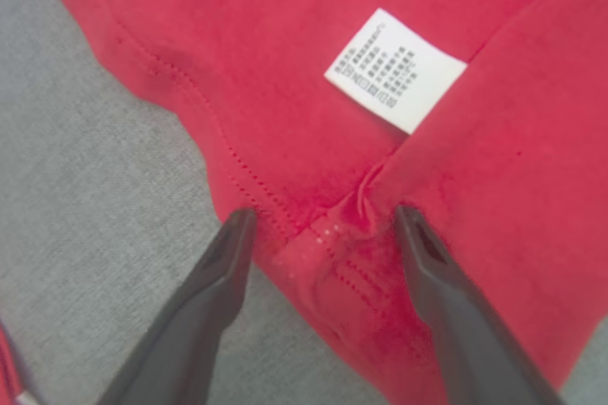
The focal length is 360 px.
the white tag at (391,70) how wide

3.4 cm.

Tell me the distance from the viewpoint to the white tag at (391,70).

11.3 cm.

